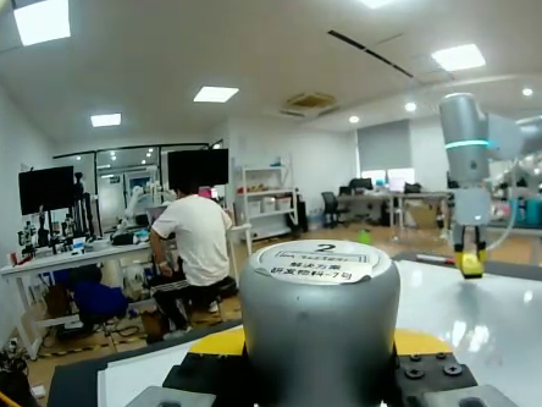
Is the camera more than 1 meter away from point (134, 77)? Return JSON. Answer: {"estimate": true}
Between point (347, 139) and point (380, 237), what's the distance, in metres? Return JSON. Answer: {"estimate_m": 2.83}
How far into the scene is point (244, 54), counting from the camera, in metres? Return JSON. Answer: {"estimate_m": 2.72}
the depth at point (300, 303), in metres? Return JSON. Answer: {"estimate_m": 0.06}
